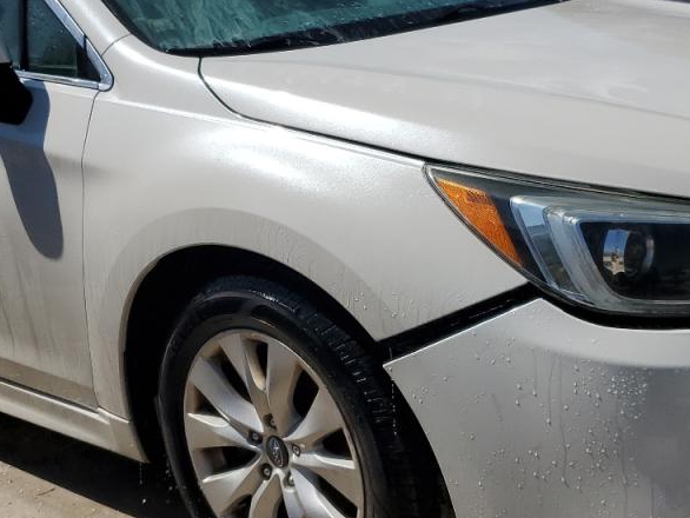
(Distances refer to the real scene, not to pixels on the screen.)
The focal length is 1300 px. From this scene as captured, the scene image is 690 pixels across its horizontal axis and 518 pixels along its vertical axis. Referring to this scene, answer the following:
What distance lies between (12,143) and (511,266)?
132 cm

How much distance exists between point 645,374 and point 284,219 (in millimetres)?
732

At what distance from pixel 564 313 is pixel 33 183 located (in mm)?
1341

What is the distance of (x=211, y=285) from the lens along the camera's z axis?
261cm

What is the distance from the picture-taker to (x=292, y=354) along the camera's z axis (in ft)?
8.17

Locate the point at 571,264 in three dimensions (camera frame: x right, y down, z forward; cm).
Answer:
(37, 1, 213)

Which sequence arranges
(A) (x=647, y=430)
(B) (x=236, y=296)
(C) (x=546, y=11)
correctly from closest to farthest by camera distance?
1. (A) (x=647, y=430)
2. (B) (x=236, y=296)
3. (C) (x=546, y=11)

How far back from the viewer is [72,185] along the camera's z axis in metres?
2.82

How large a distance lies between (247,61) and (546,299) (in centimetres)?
94

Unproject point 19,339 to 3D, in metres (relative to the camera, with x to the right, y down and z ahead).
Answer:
(-0.77, 0.19, 3.09)

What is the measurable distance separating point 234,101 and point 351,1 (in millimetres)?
701

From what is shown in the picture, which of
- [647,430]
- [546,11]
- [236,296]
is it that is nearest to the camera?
[647,430]

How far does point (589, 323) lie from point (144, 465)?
1.60m

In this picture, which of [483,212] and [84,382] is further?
[84,382]

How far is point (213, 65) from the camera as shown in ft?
8.92

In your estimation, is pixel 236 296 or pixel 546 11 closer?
pixel 236 296

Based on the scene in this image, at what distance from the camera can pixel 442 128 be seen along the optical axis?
2.32 metres

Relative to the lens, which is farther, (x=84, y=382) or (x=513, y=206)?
(x=84, y=382)

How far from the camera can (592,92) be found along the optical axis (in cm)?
247

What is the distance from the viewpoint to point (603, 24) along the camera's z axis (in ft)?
10.4

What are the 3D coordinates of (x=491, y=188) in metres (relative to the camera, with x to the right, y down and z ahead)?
(0.25, -0.12, 2.21)

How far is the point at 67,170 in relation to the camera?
283 centimetres

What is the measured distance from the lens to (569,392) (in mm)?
2104
